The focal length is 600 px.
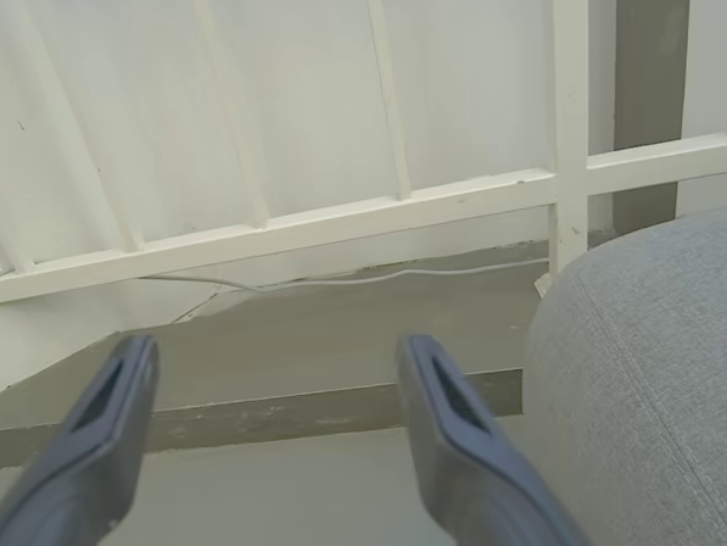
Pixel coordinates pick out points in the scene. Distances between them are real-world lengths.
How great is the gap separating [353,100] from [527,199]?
0.326 m

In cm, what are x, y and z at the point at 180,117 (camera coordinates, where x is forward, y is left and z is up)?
(96.2, 30.0, 25.7)

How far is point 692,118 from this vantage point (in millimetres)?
930

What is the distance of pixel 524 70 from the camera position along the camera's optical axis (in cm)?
94.1

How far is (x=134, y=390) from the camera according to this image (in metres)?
0.088

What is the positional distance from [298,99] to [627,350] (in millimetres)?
710

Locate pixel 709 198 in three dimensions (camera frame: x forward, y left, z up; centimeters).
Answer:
(98.1, -50.4, 10.9)

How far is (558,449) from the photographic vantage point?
415mm

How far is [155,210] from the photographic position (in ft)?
3.309

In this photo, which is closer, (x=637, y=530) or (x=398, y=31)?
(x=637, y=530)

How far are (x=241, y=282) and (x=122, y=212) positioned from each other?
12.00 inches

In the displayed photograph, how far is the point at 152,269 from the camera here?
821mm

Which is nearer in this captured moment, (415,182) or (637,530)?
(637,530)

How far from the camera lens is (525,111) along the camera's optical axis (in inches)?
38.06

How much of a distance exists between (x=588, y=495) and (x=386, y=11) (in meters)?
0.743

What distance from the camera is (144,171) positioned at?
981 millimetres

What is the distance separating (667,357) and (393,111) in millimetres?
475

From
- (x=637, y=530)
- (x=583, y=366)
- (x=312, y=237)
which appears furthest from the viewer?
(x=312, y=237)

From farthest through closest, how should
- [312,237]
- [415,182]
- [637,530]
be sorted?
[415,182], [312,237], [637,530]

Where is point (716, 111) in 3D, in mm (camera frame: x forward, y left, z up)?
(900, -470, 216)

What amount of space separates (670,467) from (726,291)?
11.8 centimetres

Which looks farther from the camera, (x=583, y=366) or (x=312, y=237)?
(x=312, y=237)

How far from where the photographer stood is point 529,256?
0.977 m
